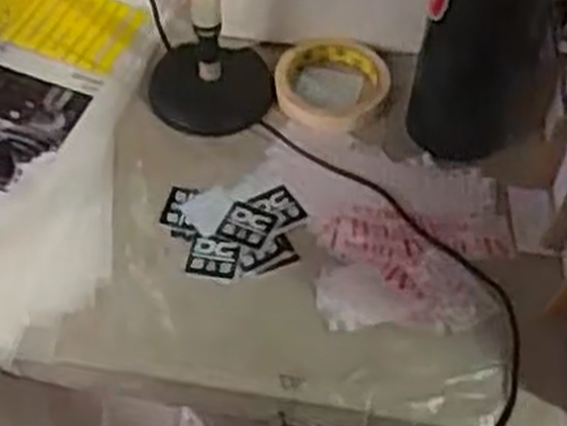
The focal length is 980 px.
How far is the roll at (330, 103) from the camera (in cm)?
85.0
